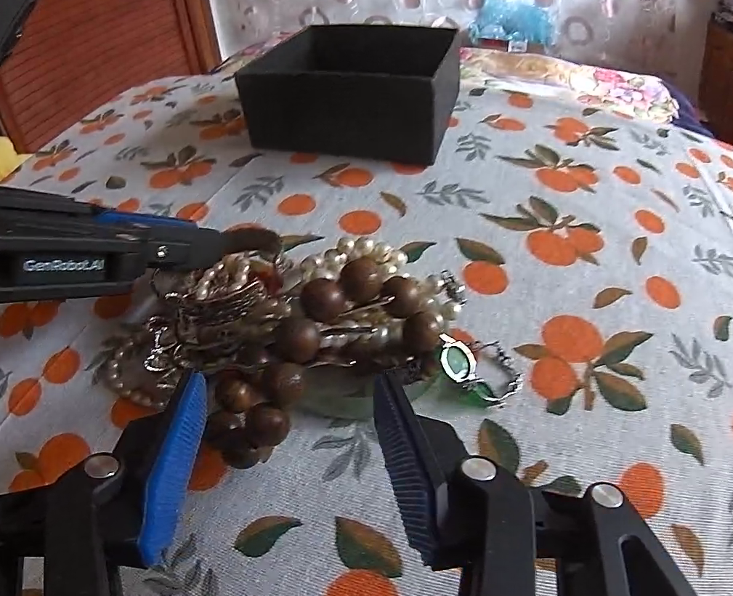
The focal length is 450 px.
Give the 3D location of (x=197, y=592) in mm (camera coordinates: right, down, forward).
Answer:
(-47, 92, 109)

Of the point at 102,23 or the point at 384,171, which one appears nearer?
the point at 384,171

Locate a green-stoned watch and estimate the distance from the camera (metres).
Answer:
(463, 367), 0.157 metres

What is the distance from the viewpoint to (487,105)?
31.9cm

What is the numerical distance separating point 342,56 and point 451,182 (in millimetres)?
168

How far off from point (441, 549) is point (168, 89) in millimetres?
484

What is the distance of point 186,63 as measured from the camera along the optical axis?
1.176 m

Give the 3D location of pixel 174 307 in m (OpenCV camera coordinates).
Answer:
(-0.076, 0.004, 0.166)

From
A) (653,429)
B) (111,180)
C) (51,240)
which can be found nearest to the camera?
(51,240)

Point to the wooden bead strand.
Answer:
(351,305)

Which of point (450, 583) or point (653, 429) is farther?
point (653, 429)

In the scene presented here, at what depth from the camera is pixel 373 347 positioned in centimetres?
14.0

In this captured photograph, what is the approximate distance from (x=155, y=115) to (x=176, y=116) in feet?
0.098

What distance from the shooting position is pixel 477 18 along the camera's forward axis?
5.590 feet

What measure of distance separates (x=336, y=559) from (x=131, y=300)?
0.497 ft

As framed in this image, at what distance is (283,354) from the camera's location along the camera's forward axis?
132 millimetres

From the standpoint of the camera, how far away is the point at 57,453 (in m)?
0.137

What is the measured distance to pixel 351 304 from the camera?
139mm

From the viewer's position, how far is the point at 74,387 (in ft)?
0.524
